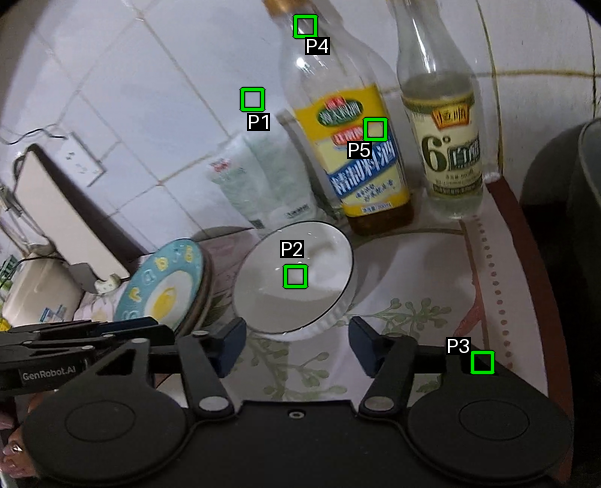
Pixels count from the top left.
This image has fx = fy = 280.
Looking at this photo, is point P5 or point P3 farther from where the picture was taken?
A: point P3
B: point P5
B: point P5
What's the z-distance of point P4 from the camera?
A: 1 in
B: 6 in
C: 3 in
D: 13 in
B: 6 in
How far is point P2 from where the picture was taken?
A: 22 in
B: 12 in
B: 12 in
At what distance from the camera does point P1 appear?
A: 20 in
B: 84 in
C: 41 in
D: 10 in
D: 10 in
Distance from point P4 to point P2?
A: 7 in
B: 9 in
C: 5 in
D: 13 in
B: 9 in
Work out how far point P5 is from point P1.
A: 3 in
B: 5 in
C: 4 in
B: 5 in
